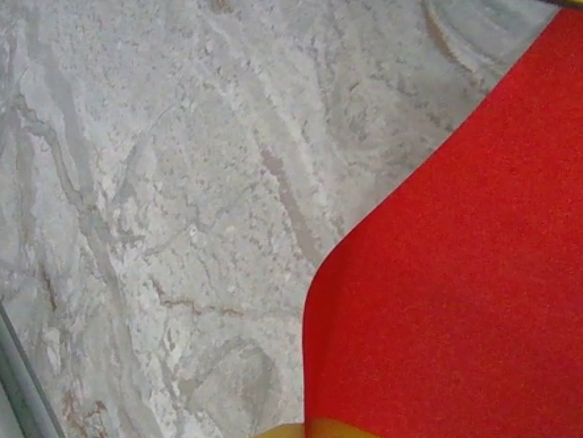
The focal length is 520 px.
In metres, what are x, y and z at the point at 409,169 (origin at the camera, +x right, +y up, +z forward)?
(0.029, 0.012, 0.126)

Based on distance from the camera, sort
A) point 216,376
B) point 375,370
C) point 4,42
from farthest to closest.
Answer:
point 4,42 > point 216,376 > point 375,370

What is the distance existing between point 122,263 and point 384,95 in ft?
0.379

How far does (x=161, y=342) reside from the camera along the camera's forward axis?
169 mm

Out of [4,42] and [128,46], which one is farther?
[4,42]

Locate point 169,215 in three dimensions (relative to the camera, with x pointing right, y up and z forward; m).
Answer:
(-0.042, 0.001, 0.181)

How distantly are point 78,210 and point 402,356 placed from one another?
0.522 feet

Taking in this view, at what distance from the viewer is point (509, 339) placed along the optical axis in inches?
4.11

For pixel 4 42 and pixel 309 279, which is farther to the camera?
pixel 4 42

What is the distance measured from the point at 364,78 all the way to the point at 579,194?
64mm

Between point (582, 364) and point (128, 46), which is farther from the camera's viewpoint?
point (128, 46)

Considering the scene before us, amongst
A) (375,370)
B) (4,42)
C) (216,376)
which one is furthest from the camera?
(4,42)

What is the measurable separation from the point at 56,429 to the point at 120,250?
78mm

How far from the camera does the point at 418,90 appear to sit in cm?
12.9

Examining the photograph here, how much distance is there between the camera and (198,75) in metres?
0.187

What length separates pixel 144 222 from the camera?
189mm

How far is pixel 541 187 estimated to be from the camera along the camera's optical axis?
105 millimetres

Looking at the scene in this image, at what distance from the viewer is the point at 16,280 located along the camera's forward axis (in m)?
0.244

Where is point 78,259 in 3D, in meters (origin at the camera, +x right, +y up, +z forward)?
(-0.088, -0.017, 0.213)

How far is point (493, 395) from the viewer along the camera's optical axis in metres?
0.104

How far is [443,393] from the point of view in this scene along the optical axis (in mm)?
111

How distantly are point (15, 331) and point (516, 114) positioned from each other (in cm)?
22.9

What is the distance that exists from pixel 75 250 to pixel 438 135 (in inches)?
6.27
